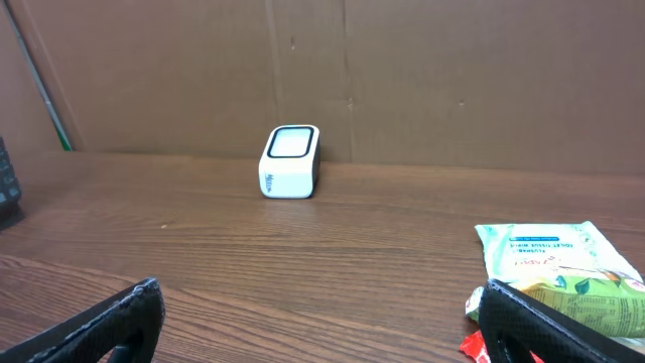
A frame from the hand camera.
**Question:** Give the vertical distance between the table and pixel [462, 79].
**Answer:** 15.4 cm

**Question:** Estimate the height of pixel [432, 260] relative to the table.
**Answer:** 0.0 cm

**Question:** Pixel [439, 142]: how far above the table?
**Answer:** 4.6 cm

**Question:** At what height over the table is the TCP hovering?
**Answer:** 18.4 cm

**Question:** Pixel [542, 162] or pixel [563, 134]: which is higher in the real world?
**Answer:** Pixel [563, 134]

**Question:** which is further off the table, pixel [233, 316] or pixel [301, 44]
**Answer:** Pixel [301, 44]

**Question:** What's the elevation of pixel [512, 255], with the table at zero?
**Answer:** 2.2 cm

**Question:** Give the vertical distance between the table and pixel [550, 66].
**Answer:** 16.9 cm

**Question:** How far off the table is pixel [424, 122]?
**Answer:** 8.3 cm

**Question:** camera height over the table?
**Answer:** 25.7 cm

